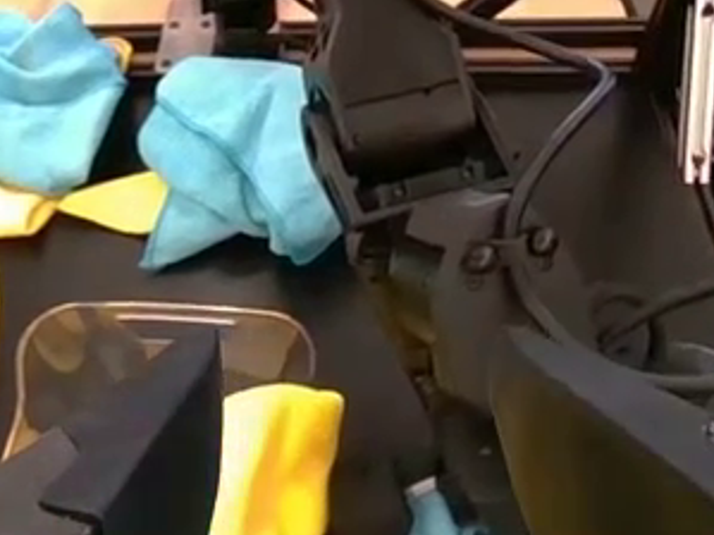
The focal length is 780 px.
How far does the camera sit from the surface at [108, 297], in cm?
57.0 cm
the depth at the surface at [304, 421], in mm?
376 mm
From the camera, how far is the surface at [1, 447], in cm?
50.4 cm
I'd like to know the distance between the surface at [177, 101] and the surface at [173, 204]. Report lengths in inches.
3.1 in
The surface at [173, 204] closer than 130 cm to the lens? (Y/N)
Y
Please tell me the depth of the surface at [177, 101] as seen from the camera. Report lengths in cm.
57.6 cm
